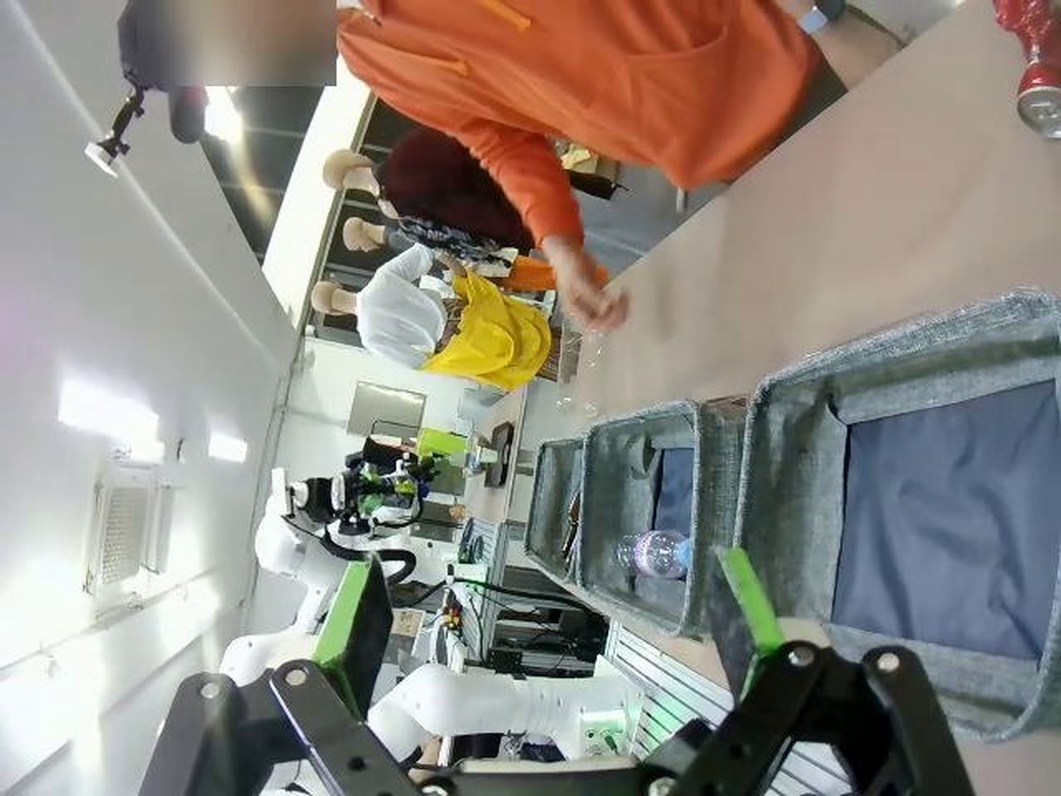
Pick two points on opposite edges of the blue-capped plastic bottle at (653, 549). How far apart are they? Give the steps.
Physical span ≈ 5.1 cm
Edges: (653, 531), (653, 576)
Span in pixels = 576 - 531 = 45 px
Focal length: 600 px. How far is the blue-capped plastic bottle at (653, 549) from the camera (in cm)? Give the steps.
Depth = focal length × physical span / span in pixels = 600 × 5.1 / 45 = 68.0 cm
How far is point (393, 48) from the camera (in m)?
0.612
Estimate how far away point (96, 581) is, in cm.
222.2
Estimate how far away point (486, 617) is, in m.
2.285
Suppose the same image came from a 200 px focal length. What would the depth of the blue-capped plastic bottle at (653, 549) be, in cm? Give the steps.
Depth = focal length × physical span / span in pixels = 200 × 5.1 / 45 = 22.7 cm
